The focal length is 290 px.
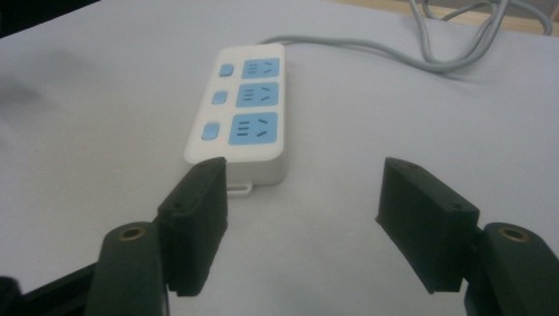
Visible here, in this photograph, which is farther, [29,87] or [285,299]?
[29,87]

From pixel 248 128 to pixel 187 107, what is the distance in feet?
0.350

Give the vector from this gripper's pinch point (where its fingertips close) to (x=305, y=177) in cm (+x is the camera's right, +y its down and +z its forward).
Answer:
(1.1, 0.8, 10.2)

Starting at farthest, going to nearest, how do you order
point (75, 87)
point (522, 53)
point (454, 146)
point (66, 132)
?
point (75, 87), point (522, 53), point (66, 132), point (454, 146)

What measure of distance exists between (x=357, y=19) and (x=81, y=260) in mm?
405

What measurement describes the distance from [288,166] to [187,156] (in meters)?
0.075

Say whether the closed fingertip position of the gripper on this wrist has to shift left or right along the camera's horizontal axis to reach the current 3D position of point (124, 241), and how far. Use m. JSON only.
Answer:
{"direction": "left", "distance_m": 0.043}

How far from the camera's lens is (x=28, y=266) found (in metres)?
0.184

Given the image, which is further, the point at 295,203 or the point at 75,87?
the point at 75,87

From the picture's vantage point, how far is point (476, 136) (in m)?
0.228

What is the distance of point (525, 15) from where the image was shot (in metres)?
0.375

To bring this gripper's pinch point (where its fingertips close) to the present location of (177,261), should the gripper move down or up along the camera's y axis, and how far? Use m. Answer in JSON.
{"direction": "down", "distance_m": 0.018}

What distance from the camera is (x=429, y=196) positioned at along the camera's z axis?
74mm

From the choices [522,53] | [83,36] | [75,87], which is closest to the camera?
[522,53]

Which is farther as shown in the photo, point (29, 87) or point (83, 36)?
point (83, 36)

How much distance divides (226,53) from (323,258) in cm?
22.7

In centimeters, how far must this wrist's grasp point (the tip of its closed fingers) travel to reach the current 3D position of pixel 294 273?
8.2

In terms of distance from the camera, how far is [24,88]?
13.57 inches

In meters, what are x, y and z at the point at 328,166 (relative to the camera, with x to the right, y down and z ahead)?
(0.038, 0.007, 0.220)

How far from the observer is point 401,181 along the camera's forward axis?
0.086 m

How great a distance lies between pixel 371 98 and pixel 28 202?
0.992 ft

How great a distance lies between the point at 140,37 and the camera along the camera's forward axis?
16.25 inches

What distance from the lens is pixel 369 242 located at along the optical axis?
6.91 inches

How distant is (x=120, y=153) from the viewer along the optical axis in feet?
0.826

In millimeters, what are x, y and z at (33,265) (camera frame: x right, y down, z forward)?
(-159, 70, 184)

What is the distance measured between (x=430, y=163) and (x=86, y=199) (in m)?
0.263

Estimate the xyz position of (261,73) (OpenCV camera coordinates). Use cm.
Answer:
(-1.6, -7.8, 26.2)
